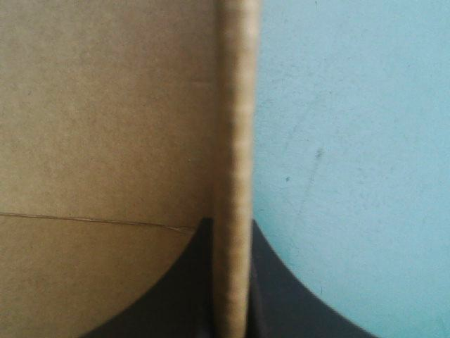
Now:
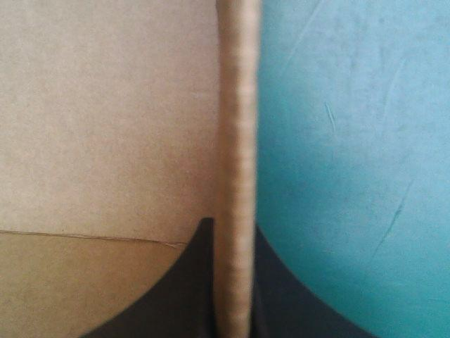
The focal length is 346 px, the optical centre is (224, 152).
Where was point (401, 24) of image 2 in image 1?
[255, 97]
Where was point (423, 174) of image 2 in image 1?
[263, 167]
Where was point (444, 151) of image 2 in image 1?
[272, 156]
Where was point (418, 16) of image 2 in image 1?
[262, 95]
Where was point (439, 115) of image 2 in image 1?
[270, 139]
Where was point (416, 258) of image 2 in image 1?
[259, 210]
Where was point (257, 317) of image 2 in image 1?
on the gripper
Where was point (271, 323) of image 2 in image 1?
on the gripper
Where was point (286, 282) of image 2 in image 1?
on the gripper
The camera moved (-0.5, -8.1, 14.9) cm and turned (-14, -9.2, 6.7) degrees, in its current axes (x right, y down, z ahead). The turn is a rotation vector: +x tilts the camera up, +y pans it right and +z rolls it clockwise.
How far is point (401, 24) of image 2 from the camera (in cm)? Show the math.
Match in image 1: (255, 97)
Lens distortion: small
With the camera's turn undone = (255, 97) rotated by (14, 9.2, -6.7) degrees = (304, -5)
Disparity in x = 304 - 401 = -97 px
Pixels from centre = 304 - 224 = 80 px
Depth = (focal length * move right - pixels from centre * move ahead) / disparity = (346 * (-0.5) - 80 * 14.9) / (-97) = (-173 - 1192) / (-97) = -1365 / (-97) = 14.1 cm
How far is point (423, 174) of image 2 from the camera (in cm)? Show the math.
Match in image 1: (263, 167)
Lens distortion: small
With the camera's turn undone = (263, 167) rotated by (14, 9.2, -6.7) degrees = (319, 72)
Disparity in x = 319 - 423 = -104 px
Pixels from centre = 319 - 224 = 95 px
Depth = (focal length * move right - pixels from centre * move ahead) / disparity = (346 * (-0.5) - 95 * 14.9) / (-104) = (-173 - 1415.5) / (-104) = -1588.5 / (-104) = 15.3 cm
